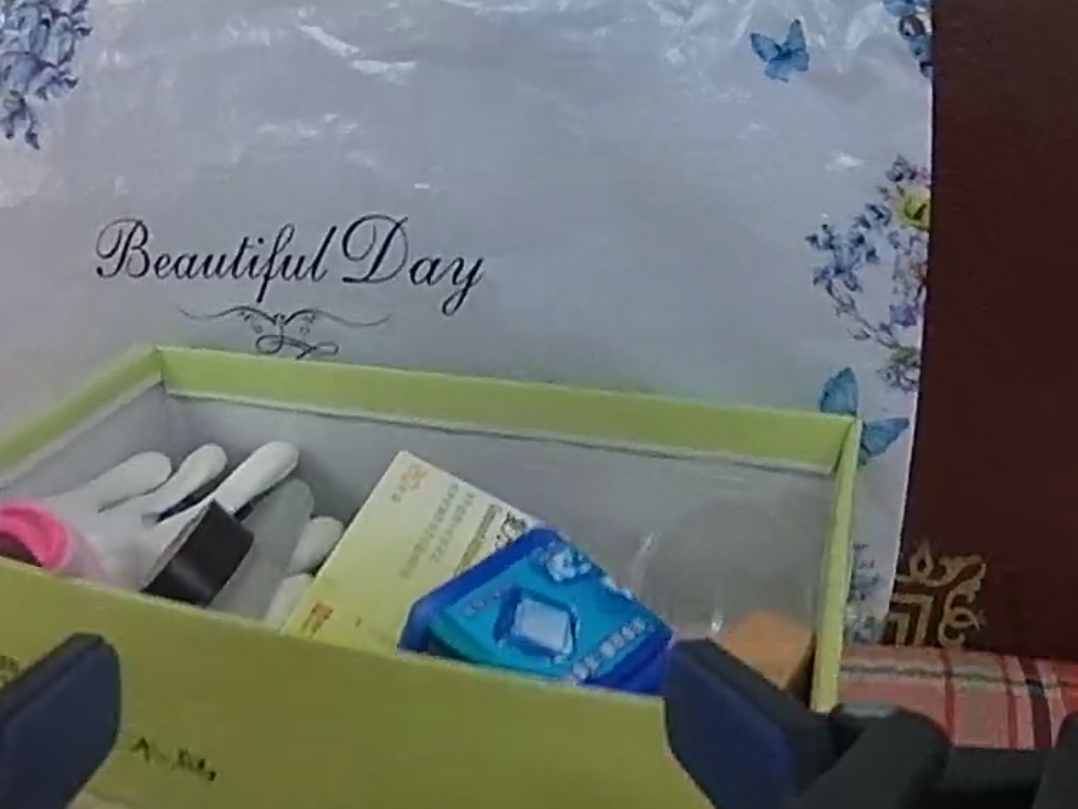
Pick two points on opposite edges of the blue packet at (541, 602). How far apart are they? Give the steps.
Actual size ≈ 5.8 cm
Opposite edges: (447, 582), (671, 631)
Size in pixels = √((671 - 447)² + (631 - 582)²) = 229 px
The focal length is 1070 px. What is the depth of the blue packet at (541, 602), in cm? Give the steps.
Depth = focal length · actual size / size in pixels = 1070 · 5.8 / 229 = 27.1 cm
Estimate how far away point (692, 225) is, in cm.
34.3
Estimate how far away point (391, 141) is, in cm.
37.6
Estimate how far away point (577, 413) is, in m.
0.364
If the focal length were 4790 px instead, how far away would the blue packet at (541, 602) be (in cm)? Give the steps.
Depth = focal length · actual size / size in pixels = 4790 · 5.8 / 229 = 121.3 cm
